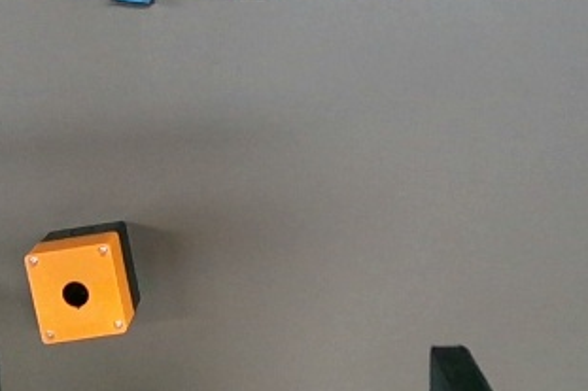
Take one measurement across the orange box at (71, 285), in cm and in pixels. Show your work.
Physical span ≈ 8.6 cm
Opposite edges: (31, 292), (136, 274)
Span in pixels = sqrt((136 - 31)^2 + (292 - 274)^2) = 107 px
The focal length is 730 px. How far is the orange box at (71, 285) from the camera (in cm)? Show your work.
Distance from the camera = focal length * physical span / span in pixels = 730 * 8.6 / 107 = 58.7 cm
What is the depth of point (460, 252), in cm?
64.6
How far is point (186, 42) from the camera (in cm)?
62.8
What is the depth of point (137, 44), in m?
0.629
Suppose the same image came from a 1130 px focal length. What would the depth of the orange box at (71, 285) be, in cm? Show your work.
Distance from the camera = focal length * physical span / span in pixels = 1130 * 8.6 / 107 = 90.8 cm
